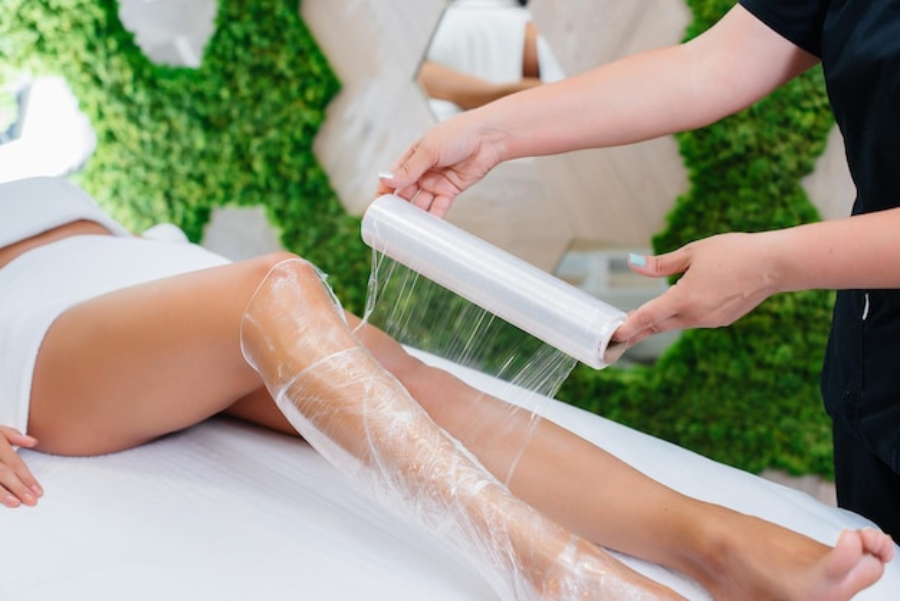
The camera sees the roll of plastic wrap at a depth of 4.4 ft.
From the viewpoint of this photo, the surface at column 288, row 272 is 4.7 ft away.
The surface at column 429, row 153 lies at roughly 5.0 ft from the camera.
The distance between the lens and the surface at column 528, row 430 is 4.8 ft.
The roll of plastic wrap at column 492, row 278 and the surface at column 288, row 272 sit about 0.7 ft from each other.
